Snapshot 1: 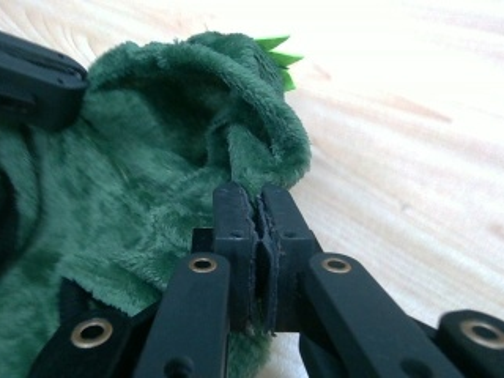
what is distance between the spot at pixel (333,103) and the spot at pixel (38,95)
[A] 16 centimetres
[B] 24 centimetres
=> [A] 16 centimetres
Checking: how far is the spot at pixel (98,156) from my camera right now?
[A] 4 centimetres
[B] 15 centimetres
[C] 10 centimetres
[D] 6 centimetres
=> [B] 15 centimetres
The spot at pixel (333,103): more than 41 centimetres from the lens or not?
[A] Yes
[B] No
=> [B] No
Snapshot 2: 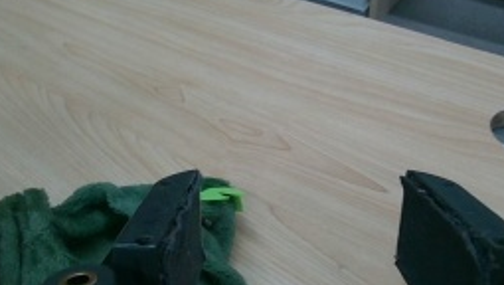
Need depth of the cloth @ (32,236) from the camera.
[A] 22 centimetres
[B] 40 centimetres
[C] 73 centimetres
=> [A] 22 centimetres
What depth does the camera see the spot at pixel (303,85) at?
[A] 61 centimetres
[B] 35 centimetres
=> [B] 35 centimetres
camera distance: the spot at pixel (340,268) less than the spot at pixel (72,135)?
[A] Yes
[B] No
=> [A] Yes
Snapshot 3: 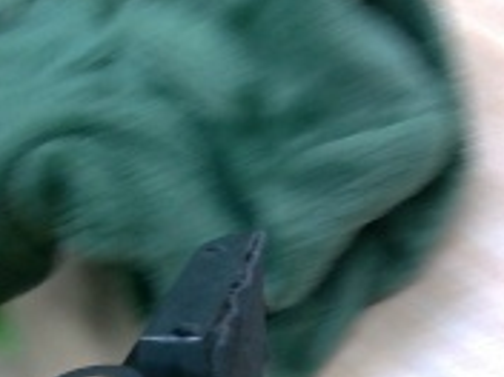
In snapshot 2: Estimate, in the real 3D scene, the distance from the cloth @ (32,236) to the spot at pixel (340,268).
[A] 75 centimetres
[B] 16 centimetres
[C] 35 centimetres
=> [B] 16 centimetres
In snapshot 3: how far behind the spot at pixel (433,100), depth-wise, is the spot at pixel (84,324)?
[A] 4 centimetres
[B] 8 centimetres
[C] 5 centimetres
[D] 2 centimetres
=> [A] 4 centimetres
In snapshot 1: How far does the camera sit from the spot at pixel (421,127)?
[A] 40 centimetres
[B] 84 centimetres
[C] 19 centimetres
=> [C] 19 centimetres
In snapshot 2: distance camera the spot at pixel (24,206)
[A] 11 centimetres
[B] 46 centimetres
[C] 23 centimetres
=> [C] 23 centimetres
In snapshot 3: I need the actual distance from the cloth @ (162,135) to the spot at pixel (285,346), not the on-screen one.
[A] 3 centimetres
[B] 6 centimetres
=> [B] 6 centimetres
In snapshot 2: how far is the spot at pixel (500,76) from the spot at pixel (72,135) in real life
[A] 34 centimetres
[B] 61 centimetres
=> [A] 34 centimetres
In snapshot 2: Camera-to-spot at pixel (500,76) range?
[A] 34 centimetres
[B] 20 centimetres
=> [A] 34 centimetres
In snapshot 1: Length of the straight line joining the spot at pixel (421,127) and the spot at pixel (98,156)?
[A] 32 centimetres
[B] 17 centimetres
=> [B] 17 centimetres
